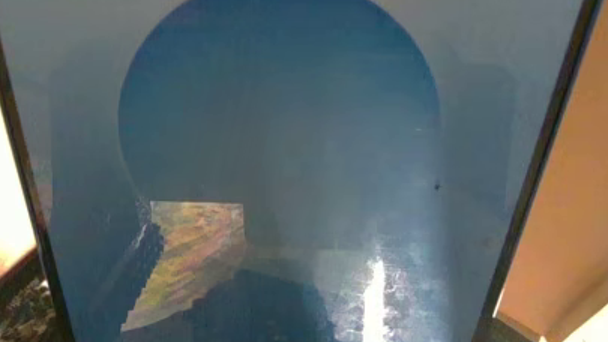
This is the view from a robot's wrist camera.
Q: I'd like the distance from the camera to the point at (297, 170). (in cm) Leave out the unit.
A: 7.2
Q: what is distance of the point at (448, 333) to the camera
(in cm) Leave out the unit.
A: 8.6
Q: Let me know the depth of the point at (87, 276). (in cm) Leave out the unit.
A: 7.8
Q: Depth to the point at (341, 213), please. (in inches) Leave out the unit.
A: 3.0
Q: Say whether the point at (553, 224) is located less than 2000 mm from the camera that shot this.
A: Yes.
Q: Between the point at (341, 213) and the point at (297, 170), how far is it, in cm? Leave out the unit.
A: 1.0
